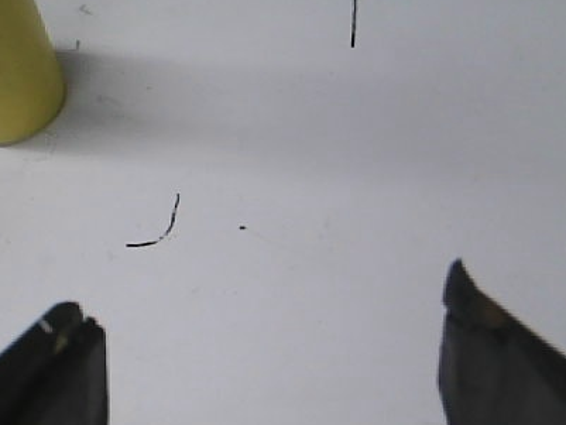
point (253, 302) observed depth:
327 mm.
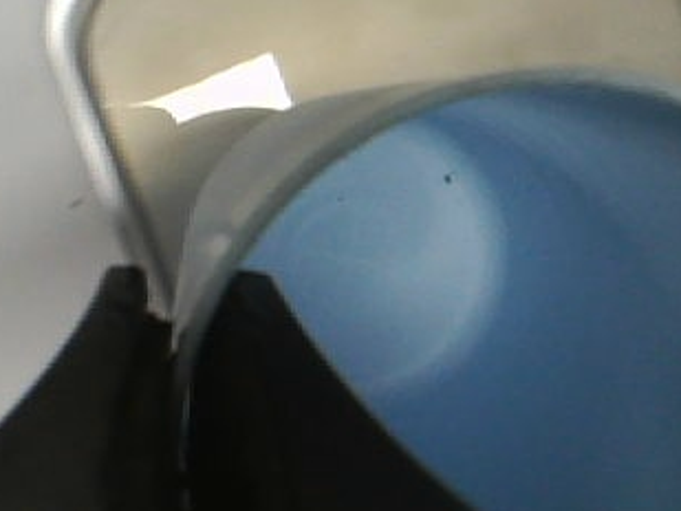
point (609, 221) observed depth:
185 mm.
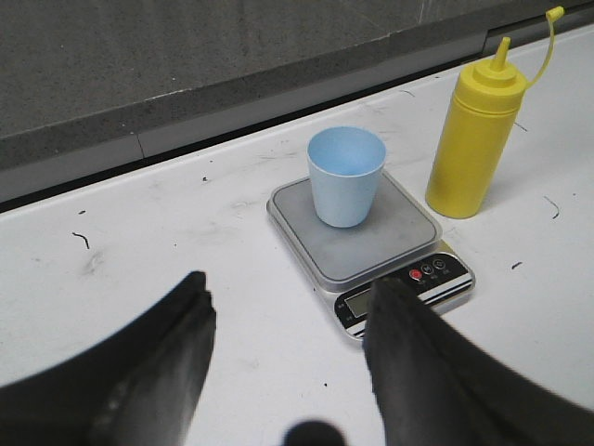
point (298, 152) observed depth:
612 mm.
